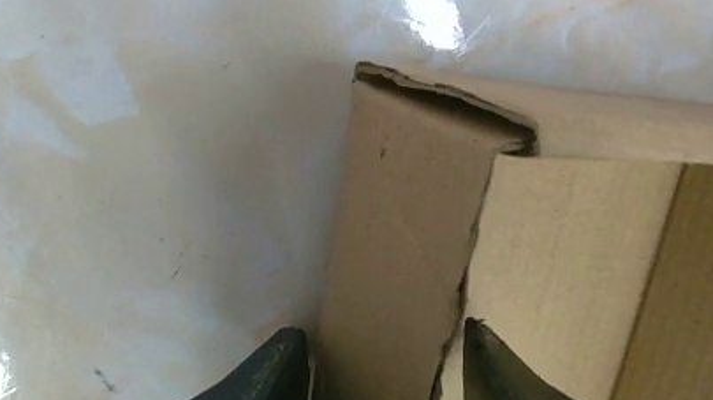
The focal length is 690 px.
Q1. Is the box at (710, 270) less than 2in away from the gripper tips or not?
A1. nope

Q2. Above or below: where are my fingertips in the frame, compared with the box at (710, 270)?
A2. below

